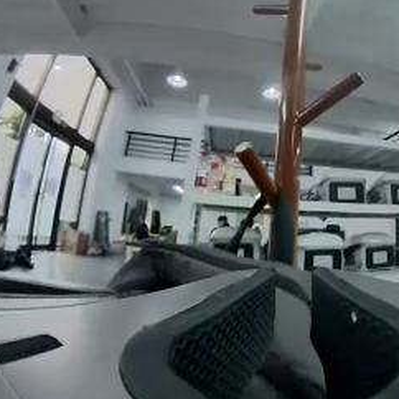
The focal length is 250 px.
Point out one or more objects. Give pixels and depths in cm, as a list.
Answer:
- rack (292, 126): 26.5 cm

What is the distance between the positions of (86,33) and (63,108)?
3793 millimetres

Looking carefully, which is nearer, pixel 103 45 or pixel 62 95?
pixel 103 45

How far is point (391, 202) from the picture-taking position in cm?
124.4

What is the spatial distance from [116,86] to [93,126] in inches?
51.05

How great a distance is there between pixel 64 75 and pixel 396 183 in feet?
20.082

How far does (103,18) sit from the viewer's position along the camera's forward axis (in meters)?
1.958

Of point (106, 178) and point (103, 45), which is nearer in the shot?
point (103, 45)

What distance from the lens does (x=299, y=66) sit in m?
0.275

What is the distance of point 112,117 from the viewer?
6.926 m

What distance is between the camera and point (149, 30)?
194.9cm

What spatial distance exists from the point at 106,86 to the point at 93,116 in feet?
3.147

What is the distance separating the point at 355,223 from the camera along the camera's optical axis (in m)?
4.735

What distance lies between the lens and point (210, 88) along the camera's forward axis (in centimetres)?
607.0

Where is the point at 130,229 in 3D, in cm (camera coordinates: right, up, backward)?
(-187.3, -84.0, -721.3)

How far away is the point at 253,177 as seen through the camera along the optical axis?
0.229m

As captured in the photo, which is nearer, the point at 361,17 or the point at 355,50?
the point at 361,17

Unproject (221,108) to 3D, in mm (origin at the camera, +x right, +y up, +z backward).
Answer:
(514, 2464, -6527)
